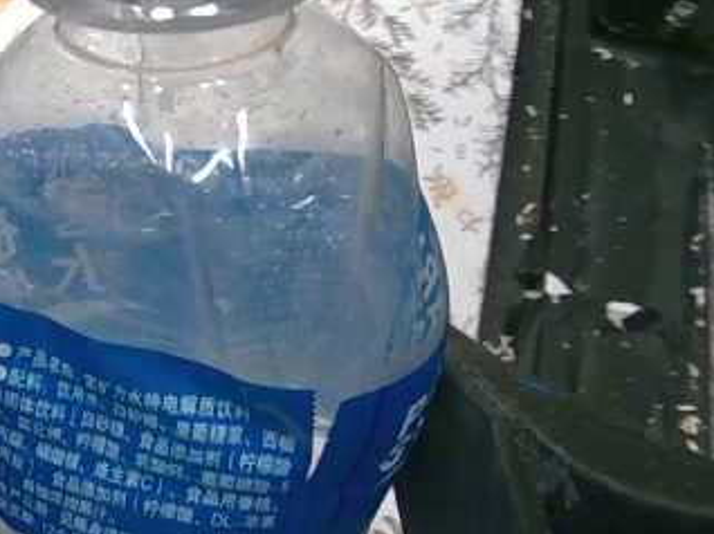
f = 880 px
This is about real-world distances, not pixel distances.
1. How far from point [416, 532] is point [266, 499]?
Approx. 0.034m
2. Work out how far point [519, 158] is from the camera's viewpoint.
Approx. 0.377m
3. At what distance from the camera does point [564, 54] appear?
Approx. 0.402m
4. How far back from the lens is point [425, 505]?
Approx. 0.122m
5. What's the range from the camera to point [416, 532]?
Approx. 0.127m
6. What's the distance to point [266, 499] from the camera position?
Approx. 0.100m
